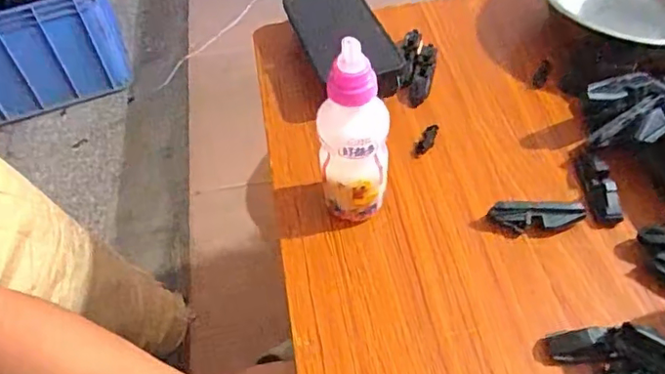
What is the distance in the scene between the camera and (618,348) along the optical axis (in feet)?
1.178

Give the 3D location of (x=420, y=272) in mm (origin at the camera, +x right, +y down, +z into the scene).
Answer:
(68, 66, 428)

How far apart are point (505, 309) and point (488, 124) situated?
0.624ft

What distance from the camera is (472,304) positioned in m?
0.411

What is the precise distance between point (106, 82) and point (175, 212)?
54.3 centimetres

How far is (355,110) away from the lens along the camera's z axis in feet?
1.216

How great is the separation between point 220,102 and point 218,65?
5.51 inches

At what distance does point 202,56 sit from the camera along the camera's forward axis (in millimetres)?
1680

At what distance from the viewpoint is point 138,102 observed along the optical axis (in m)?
1.622

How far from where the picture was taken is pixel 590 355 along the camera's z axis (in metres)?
0.367

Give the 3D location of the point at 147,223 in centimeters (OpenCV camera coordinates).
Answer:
(-43.6, 8.5, 131.9)

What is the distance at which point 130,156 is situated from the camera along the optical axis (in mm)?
1471

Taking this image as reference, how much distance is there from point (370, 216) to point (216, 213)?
875 mm

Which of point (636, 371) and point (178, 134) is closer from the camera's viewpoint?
point (636, 371)

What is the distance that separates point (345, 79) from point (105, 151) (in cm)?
129.6

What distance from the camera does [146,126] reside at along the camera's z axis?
1.532 meters

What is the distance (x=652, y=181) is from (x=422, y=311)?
20.8 centimetres

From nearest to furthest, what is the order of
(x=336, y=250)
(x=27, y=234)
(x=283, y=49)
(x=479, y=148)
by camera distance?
(x=336, y=250), (x=479, y=148), (x=283, y=49), (x=27, y=234)

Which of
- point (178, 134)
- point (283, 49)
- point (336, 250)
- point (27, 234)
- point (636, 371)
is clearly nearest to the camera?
point (636, 371)

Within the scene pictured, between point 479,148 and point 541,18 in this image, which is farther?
point 541,18

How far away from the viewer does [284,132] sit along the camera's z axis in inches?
21.14

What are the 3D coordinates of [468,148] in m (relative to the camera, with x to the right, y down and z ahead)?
(0.123, -0.035, 0.505)

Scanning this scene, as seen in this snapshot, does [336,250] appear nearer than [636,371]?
No
